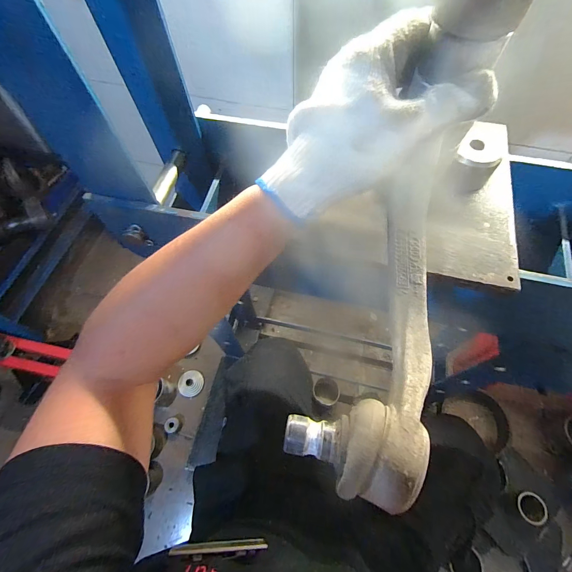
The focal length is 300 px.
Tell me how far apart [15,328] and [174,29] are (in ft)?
3.010

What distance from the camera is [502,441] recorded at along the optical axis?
793mm

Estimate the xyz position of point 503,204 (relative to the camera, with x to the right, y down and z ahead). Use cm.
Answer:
(19.7, -7.4, 27.6)

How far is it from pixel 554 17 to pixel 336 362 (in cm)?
92.0

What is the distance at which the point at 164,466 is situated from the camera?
32.94 inches

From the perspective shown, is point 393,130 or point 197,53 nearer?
point 393,130

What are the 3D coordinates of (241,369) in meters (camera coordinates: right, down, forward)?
(-0.102, 0.193, 0.702)

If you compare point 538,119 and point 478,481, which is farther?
point 478,481

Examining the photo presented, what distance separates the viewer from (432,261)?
0.246 meters

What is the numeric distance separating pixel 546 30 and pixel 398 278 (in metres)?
0.784

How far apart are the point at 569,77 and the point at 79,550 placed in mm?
983

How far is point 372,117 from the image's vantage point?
17.8 centimetres

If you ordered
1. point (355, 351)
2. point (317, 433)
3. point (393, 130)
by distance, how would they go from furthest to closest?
point (355, 351) → point (393, 130) → point (317, 433)

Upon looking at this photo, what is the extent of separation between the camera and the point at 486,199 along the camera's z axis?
277 millimetres

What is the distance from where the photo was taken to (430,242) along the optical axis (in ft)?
0.843

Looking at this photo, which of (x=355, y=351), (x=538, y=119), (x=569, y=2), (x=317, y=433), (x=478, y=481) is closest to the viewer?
(x=317, y=433)

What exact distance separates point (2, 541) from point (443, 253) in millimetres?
340

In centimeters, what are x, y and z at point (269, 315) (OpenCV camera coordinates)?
(-5.4, 9.8, 101.4)

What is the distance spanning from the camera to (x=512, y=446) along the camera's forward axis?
801mm

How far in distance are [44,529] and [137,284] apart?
0.151 m

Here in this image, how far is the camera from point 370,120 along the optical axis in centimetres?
17.8

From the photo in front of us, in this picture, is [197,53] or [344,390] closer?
[197,53]

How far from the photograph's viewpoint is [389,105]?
0.176 metres
